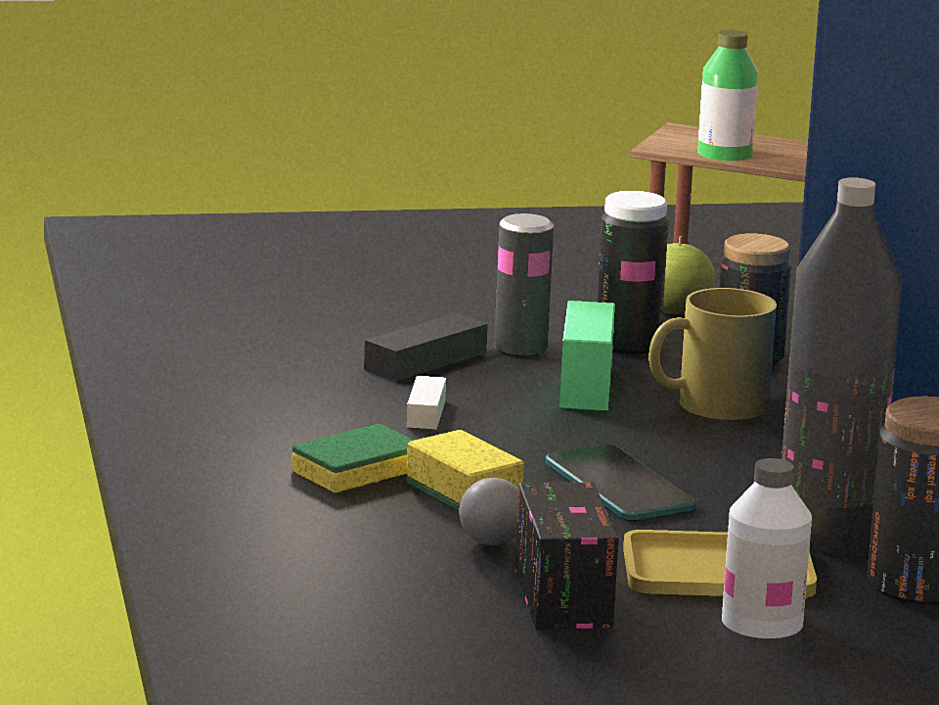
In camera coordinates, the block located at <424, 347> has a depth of 2.97 metres.
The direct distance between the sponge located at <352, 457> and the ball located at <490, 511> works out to 0.19 metres.
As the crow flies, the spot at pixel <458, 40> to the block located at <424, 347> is 3.97 metres.
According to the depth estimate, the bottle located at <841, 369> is 2.54 metres from the camera.
